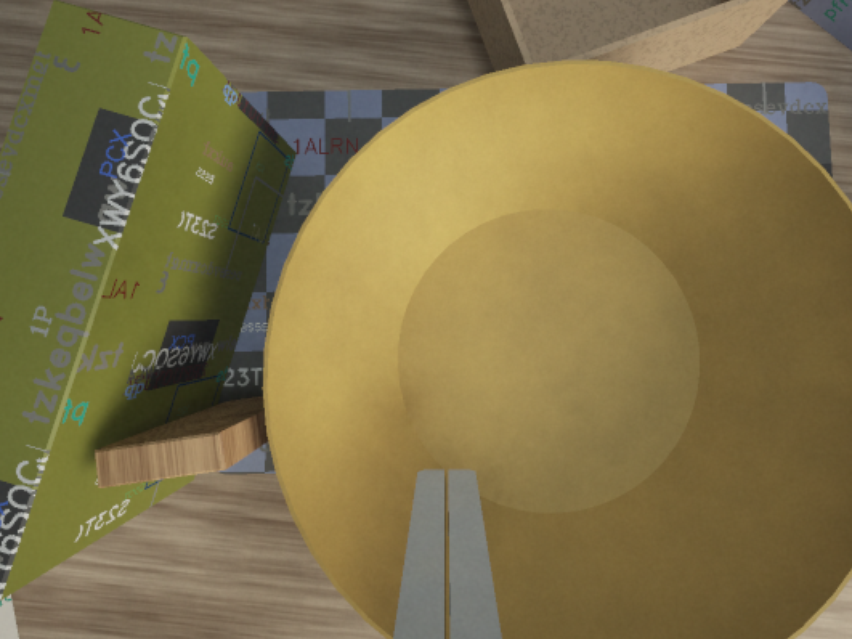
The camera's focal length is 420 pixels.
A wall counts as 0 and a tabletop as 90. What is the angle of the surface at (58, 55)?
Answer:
About 90°.
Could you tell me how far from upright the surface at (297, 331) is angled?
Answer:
About 27°.
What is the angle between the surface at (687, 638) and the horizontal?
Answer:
About 63°.
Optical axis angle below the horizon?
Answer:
About 86°.
